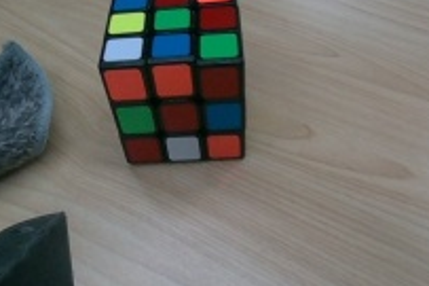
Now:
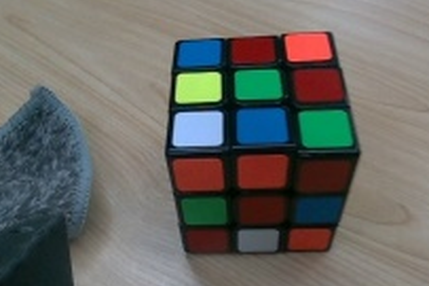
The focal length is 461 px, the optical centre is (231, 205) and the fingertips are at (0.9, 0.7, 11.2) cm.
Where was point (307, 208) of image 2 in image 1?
[214, 114]
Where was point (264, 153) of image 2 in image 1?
[172, 63]
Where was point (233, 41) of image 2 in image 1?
out of view
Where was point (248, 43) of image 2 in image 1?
out of view
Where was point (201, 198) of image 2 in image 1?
[132, 107]
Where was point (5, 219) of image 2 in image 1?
out of view
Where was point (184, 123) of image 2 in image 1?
[114, 46]
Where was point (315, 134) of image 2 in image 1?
[211, 49]
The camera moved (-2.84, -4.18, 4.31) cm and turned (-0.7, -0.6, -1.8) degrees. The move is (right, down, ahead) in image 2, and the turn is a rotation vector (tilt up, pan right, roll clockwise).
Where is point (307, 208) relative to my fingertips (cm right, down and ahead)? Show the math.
In image 1: (214, 114)
Lens distortion: small
Without the rotation = (214, 114) rotated by (0.7, 0.6, 1.8) degrees = (222, 108)
Parallax in y = 108 - 208 = -100 px
Pixels from centre = 108 - 205 = -97 px
Depth = (focal length * move down - pixels from centre * move ahead) / parallax = (461 * (-4.18) - (-97) * 4.31) / (-100) = (-1926.98 - (-418.07)) / (-100) = -1508.91 / (-100) = 15.1 cm
Right of the camera = (x - centre x) * depth / focal length = (307 - 231) * 15.1 / 461 = 2.5 cm
Down from the camera = (y - centre y) * depth / focal length = (208 - 205) * 15.1 / 461 = 0.1 cm
From the fingertips = (right, down, depth) - fingertips = (2.5, 0.1, 15.1) - (0.9, 0.7, 11.2) = (1.6, -0.6, 3.9) cm
Is that point where the fingertips would close? no
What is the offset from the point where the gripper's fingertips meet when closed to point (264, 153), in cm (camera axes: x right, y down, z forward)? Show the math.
In image 1: (172, 63)
Lens distortion: small
Without the rotation = (172, 63) rotated by (0.7, 0.6, 1.8) degrees = (181, 55)
Parallax in y = 55 - 153 = -98 px
Pixels from centre = 55 - 205 = -150 px
Depth = (focal length * move down - pixels from centre * move ahead) / parallax = (461 * (-4.18) - (-150) * 4.31) / (-98) = (-1926.98 - (-646.5)) / (-98) = -1280.48 / (-98) = 13.1 cm
Right of the camera = (x - centre x) * depth / focal length = (264 - 231) * 13.1 / 461 = 0.9 cm
Down from the camera = (y - centre y) * depth / focal length = (153 - 205) * 13.1 / 461 = -1.5 cm
From the fingertips = (right, down, depth) - fingertips = (0.9, -1.5, 13.1) - (0.9, 0.7, 11.2) = (0.0, -2.2, 1.9) cm
Is that point where the fingertips would close? no
